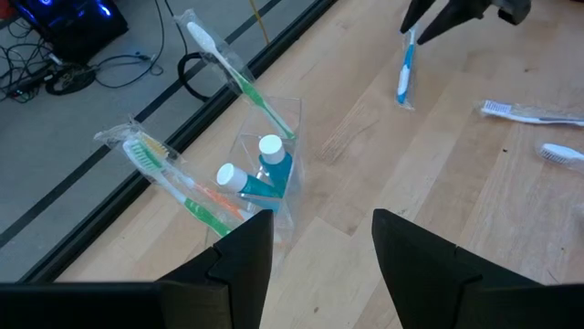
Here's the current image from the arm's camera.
**Which way, right or left in the camera view, would the green toothbrush at pixel (144,160) need to slide to close the horizontal gap with the small blue bottle at pixel (275,158)?**
right

**To back away from the green toothbrush at pixel (144,160), should the gripper move toward the right or left side of the image?**
right

